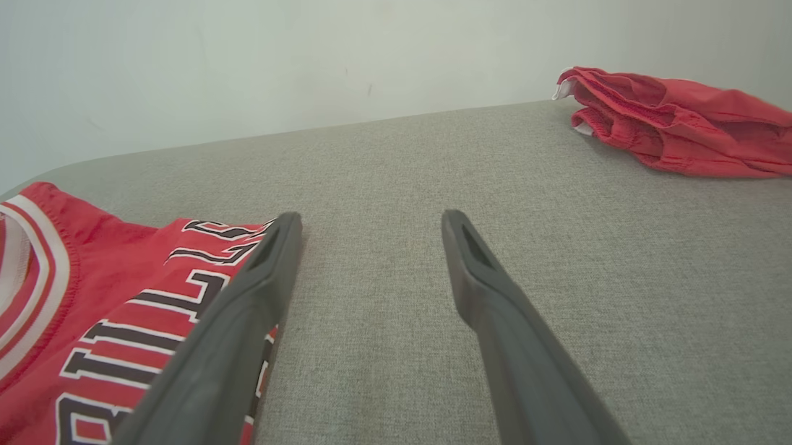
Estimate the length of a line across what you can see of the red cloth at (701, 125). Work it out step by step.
Actual size ≈ 6.3 cm
Edges: (691, 176), (709, 86)
Apparent size = √((709 − 691)² + (176 − 86)²) = 92 px
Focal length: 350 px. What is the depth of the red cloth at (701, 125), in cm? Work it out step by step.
Depth = focal length × actual size / apparent size = 350 × 6.3 / 92 = 24.0 cm
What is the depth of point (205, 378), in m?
0.06
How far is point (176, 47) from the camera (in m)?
0.60
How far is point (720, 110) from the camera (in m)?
0.24
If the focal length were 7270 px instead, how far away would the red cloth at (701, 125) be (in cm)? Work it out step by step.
Depth = focal length × actual size / apparent size = 7270 × 6.3 / 92 = 497.8 cm
